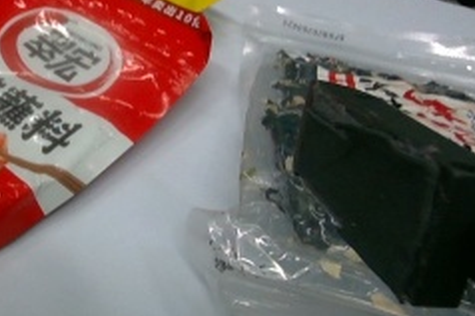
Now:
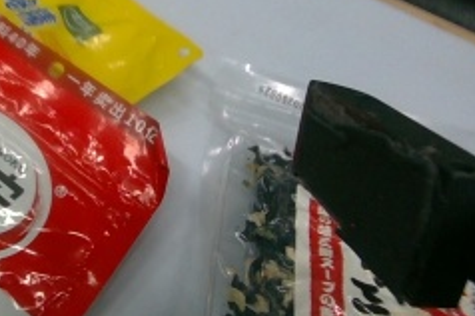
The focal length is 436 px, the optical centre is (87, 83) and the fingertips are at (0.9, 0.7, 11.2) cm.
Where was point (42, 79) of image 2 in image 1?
out of view
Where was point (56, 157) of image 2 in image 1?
[125, 40]
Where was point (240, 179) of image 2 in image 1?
[270, 66]
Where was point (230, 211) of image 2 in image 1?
[263, 81]
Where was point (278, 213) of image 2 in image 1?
[302, 76]
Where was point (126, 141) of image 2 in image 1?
[179, 27]
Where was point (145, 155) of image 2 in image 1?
[194, 35]
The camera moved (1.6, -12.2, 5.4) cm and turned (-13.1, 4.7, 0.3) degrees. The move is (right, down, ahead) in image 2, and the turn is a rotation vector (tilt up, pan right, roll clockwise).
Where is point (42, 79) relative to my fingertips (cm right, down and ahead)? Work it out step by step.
Same point in image 1: out of view, so can't triangulate
Depth ≈ 21.7 cm
Right of the camera = (x − centre x) × depth / focal length = (42 − 87) × 21.7 / 436 = -2.2 cm
Down from the camera = (y − centre y) × depth / focal length = (79 − 83) × 21.7 / 436 = -0.2 cm
Offset = (right, down, depth) − fingertips = (-2.2, -0.2, 21.7) − (0.9, 0.7, 11.2) = (-3.1, -0.9, 10.5) cm
Between the fingers? no
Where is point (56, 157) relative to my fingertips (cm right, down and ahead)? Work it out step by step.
Same point in image 1: (125, 40)
Lens distortion: small
Corrected for the turn = (125, 40) rotated by (13.1, -4.7, -0.3) degrees = (89, -65)
Shift in y = -65 − 157 = -222 px
Pixels from centre = -65 − 83 = -148 px
Depth = (focal length × move down − pixels from centre × move ahead) / shift = (436 × (-12.2) − (-148) × 5.4) / (-222) = (-5319.2 − (-799.2)) / (-222) = -4520 / (-222) = 20.4 cm
Right of the camera = (x − centre x) × depth / focal length = (56 − 87) × 20.4 / 436 = -1.5 cm
Down from the camera = (y − centre y) × depth / focal length = (157 − 83) × 20.4 / 436 = 3.5 cm
Offset = (right, down, depth) − fingertips = (-1.5, 3.5, 20.4) − (0.9, 0.7, 11.2) = (-2.4, 2.8, 9.2) cm
Between the fingers? no
